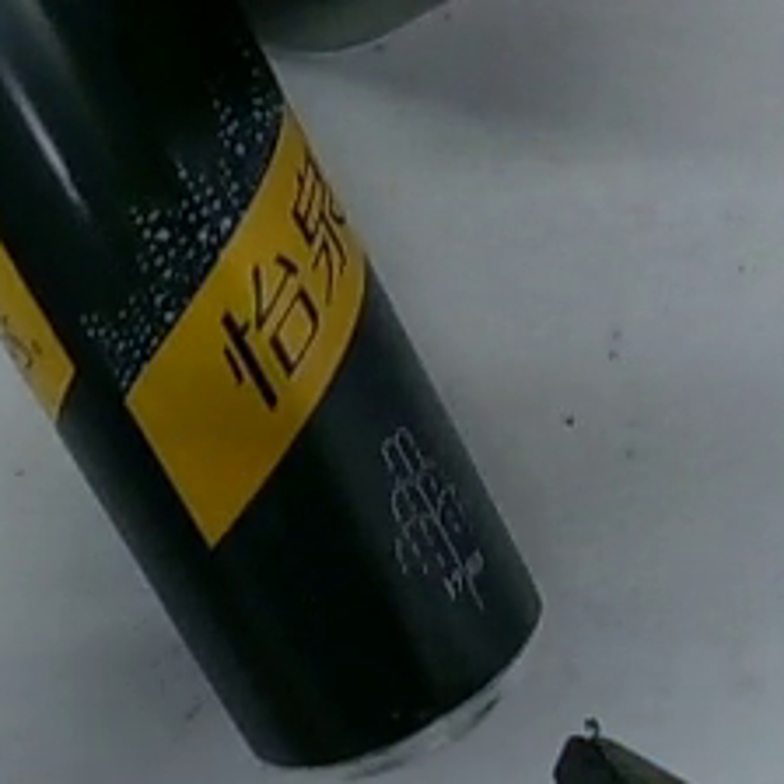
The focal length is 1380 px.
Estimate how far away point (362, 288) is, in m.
0.207
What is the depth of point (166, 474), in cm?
20.3
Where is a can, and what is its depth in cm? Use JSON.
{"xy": [61, 78], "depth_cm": 18.2}
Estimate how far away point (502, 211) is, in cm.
25.5
